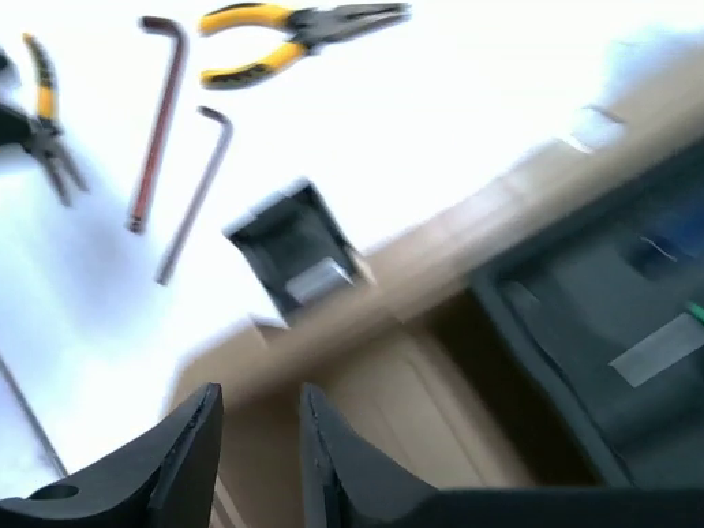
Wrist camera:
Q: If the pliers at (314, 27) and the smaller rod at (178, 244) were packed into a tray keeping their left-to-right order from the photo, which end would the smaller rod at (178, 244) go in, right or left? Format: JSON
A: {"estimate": "left"}
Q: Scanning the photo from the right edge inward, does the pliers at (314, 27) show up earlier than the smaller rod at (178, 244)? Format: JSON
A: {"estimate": "yes"}
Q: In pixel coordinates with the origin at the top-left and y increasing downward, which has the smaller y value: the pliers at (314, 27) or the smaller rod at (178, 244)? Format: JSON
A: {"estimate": "the pliers"}
